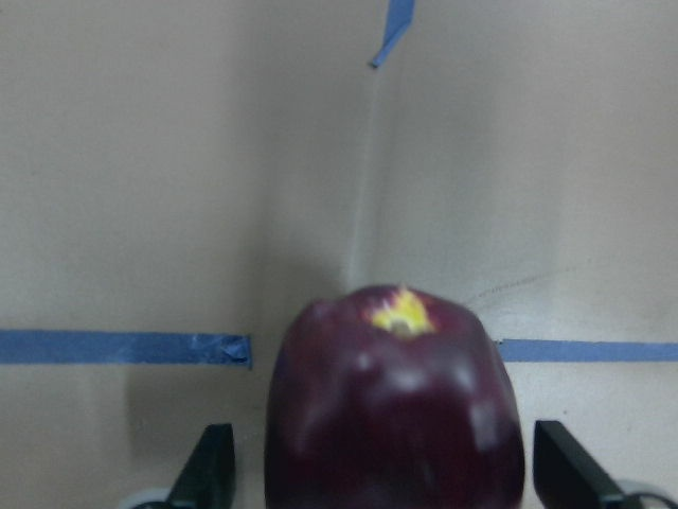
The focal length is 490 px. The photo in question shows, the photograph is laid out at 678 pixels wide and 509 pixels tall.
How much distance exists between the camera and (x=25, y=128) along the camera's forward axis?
5.25 inches

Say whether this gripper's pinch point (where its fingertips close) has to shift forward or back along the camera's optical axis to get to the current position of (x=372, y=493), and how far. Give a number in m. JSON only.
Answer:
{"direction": "back", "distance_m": 0.020}

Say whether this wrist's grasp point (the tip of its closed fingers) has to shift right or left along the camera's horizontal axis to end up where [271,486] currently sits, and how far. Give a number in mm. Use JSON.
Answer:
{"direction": "left", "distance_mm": 34}

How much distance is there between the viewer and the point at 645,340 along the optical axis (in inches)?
9.78

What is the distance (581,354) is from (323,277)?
0.451 ft

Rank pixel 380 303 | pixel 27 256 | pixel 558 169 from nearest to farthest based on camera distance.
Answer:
1. pixel 27 256
2. pixel 380 303
3. pixel 558 169

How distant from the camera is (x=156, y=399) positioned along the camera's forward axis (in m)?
0.157

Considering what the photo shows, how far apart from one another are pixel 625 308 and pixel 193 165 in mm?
211

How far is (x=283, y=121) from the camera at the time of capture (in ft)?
0.529

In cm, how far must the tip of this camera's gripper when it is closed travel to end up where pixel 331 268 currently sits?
5.7

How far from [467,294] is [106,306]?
0.133 meters

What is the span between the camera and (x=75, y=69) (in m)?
0.136

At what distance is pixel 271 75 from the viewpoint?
0.158 meters

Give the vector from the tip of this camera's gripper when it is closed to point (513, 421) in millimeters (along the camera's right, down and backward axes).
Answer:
(44, -4, 0)

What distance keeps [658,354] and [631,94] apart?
0.132m

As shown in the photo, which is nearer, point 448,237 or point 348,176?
point 348,176

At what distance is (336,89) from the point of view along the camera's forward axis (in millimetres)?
167

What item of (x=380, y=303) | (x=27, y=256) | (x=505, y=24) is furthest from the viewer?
(x=505, y=24)

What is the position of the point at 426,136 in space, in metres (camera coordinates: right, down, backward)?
(0.032, -0.045, -0.183)

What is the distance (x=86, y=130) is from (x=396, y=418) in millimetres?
121

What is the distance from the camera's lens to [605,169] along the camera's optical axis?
22.2 centimetres

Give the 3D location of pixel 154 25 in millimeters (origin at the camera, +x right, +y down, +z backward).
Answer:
(-54, -67, -142)

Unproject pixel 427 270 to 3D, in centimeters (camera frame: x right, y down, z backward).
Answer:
(3.3, 0.6, -19.1)

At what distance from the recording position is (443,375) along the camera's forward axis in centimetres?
15.0

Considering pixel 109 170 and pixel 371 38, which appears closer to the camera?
pixel 109 170

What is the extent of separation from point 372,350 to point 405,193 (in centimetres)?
6.3

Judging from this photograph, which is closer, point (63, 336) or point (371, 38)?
point (63, 336)
